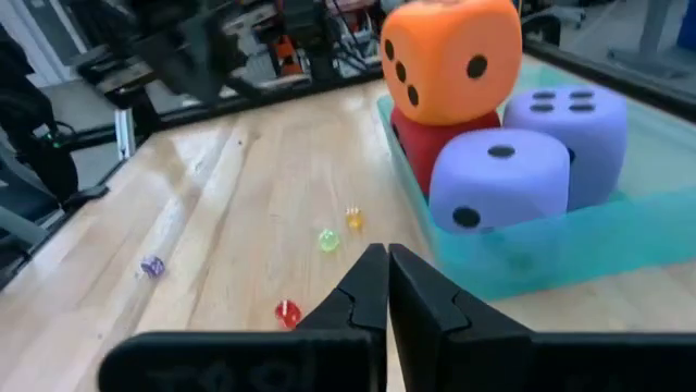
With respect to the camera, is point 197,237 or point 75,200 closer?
point 197,237

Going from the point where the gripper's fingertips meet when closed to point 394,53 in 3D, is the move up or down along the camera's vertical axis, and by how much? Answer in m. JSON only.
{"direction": "up", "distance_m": 0.128}

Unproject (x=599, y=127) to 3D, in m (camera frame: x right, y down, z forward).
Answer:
(0.166, -0.046, 0.232)

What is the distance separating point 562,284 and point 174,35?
34.4cm

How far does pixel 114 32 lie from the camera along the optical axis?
1.962 ft

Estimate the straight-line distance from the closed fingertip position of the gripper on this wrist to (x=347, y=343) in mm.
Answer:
75

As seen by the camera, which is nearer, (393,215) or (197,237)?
(393,215)

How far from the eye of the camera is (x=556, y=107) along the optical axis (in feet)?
0.850

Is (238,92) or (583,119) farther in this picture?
(238,92)

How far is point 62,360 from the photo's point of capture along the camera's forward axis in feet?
0.886

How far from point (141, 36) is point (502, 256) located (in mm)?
317

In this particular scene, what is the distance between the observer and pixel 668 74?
2138mm

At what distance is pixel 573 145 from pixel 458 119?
7.9cm

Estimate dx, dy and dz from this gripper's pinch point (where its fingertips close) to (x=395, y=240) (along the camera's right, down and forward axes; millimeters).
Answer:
(29, 19, 199)

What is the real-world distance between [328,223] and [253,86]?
1.477 feet

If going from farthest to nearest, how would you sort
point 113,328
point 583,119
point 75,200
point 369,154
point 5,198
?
point 5,198, point 75,200, point 369,154, point 113,328, point 583,119

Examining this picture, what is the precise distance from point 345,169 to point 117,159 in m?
0.437

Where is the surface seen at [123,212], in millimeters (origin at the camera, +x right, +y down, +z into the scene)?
(-289, 20, 448)

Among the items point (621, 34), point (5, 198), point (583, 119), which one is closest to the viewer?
point (583, 119)

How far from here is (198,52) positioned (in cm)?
28.7

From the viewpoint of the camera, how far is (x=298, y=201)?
0.388 metres

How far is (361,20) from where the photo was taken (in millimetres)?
2101

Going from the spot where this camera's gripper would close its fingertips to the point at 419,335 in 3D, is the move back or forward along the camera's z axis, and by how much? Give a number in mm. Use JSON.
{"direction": "back", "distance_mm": 39}

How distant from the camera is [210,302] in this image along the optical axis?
11.46 inches

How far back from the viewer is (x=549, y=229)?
19.9 cm

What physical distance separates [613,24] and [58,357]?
4.007 m

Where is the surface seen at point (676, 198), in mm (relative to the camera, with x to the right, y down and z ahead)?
(181, 1, 194)
